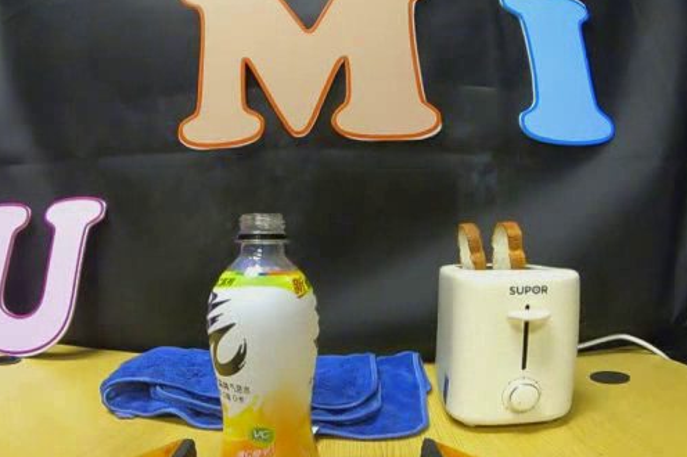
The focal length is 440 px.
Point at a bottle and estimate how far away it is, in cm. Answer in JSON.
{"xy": [261, 299], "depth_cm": 22.6}
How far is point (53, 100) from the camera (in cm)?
62.6
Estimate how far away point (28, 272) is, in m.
0.655
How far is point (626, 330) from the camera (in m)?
0.563
